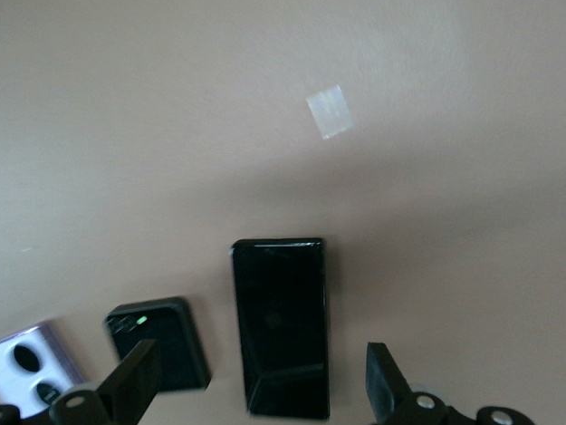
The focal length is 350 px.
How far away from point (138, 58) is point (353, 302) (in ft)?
0.796

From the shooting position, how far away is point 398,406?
0.103m

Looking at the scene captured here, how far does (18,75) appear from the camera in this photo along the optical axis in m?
0.266

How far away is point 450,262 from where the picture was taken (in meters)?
0.257

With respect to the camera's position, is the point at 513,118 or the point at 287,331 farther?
the point at 287,331

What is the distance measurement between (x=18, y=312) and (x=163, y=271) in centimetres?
15.3

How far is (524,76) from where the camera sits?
22.2cm

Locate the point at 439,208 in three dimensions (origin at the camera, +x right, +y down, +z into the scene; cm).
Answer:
(11.2, -0.3, 24.9)

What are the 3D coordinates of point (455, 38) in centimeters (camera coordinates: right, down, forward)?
(11.0, -11.1, 22.2)

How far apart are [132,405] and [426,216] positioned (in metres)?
0.213

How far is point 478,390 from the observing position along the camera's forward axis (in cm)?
27.9

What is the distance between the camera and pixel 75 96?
0.264 metres

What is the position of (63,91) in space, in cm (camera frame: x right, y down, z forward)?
(-16.5, -9.1, 26.4)

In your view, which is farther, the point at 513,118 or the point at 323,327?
the point at 323,327

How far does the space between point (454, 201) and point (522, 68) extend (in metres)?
0.093

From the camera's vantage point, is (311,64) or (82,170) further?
(82,170)

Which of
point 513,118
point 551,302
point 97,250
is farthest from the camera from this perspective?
point 97,250

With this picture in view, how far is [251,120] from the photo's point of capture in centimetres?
25.2

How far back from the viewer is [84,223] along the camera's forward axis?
0.289 metres

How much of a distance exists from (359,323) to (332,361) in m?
0.042

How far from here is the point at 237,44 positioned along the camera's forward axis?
0.790 feet

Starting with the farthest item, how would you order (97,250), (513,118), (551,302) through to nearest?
(97,250) → (551,302) → (513,118)

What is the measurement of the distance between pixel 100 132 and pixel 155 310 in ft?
0.477
